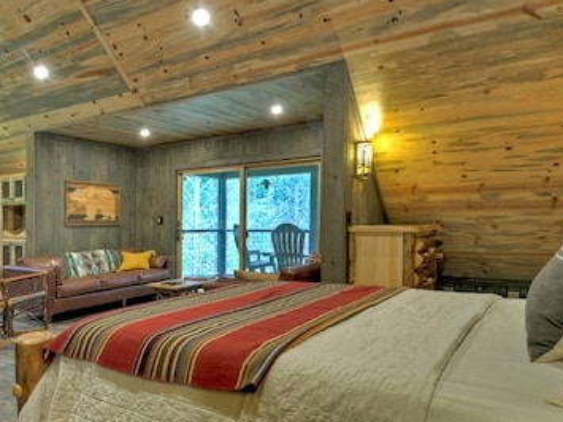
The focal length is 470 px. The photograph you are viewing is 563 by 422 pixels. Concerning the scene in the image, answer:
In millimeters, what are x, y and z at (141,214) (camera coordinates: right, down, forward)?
(-2283, 70, 7336)

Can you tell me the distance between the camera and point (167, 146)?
7.07 meters

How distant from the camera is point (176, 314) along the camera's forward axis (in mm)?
1739

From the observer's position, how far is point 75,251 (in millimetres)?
6326

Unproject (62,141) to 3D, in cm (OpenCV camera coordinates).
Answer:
(-301, -94, 613)

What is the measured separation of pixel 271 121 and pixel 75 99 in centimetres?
231

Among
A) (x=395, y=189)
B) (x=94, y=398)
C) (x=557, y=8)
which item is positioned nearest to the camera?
(x=94, y=398)

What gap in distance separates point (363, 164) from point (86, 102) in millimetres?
3174

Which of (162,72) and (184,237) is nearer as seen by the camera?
(162,72)

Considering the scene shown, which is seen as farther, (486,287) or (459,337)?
(486,287)

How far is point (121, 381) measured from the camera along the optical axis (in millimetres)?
1454

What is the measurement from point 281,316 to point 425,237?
2.91 metres

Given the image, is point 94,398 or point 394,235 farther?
point 394,235

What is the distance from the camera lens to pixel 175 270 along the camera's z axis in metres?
6.82

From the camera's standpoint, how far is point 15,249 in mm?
6218

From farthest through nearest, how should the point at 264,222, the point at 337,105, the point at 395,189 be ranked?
the point at 264,222 → the point at 395,189 → the point at 337,105

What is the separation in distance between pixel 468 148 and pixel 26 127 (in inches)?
206

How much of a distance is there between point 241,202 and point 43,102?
2805 millimetres

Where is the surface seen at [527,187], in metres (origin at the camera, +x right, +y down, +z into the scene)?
(2.06, -0.18, 4.26)

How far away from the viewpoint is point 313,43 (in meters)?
3.75

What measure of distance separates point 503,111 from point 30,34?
4365 millimetres

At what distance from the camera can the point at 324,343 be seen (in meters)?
1.46

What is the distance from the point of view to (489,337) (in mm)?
1705
